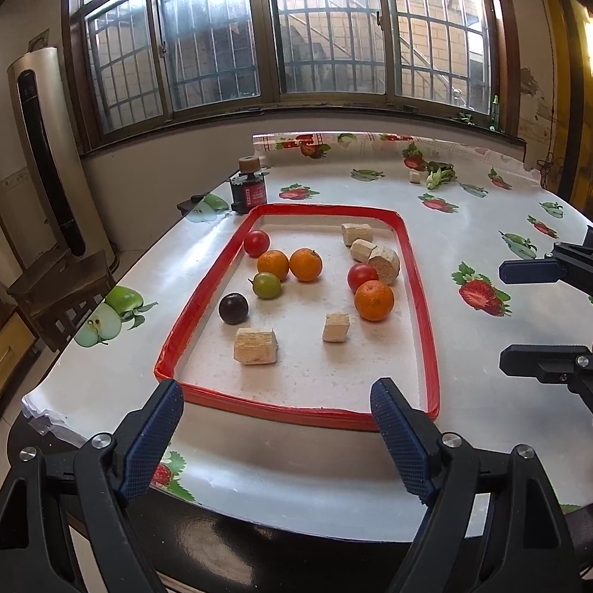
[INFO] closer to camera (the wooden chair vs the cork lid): cork lid
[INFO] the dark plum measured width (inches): 1.1
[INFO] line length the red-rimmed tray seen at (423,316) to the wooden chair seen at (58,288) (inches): 50.5
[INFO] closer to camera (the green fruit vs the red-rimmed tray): red-rimmed tray
